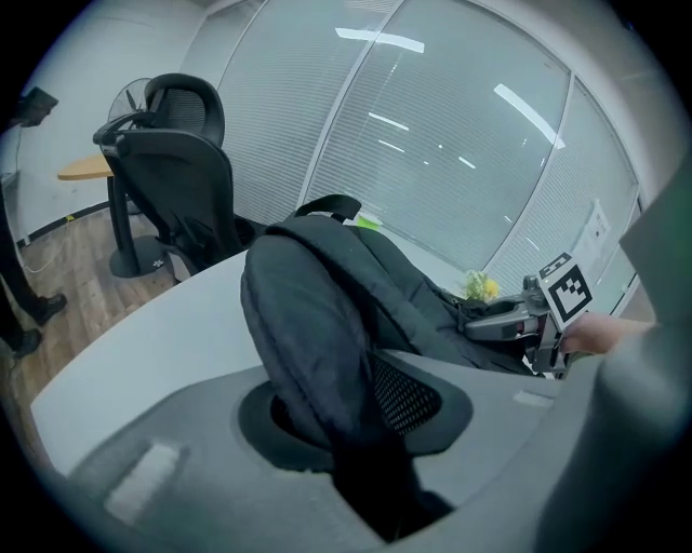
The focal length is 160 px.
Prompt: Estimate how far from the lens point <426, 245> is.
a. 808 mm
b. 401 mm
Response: a.

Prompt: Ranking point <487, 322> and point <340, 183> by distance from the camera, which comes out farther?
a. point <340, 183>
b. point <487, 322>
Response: a.

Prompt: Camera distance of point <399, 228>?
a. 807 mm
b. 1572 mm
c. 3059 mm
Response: a.

